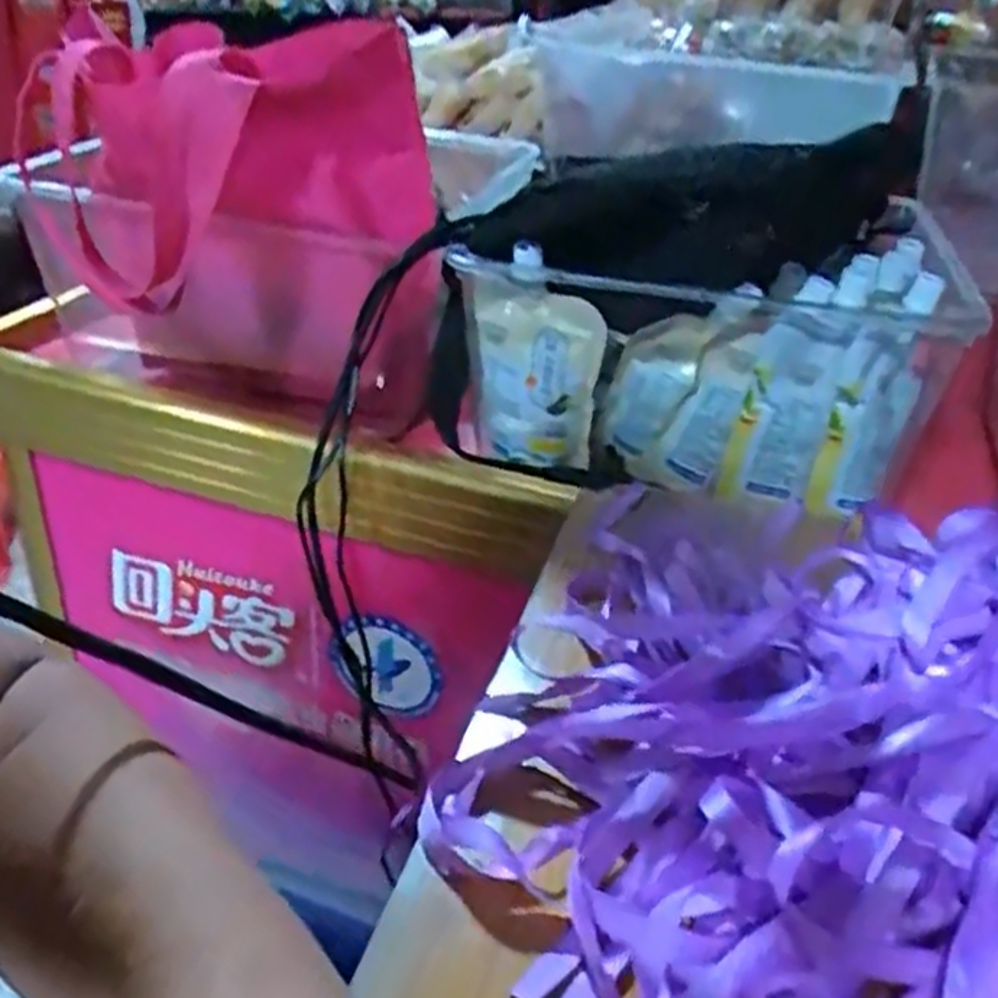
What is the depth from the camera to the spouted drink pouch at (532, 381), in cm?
59.7
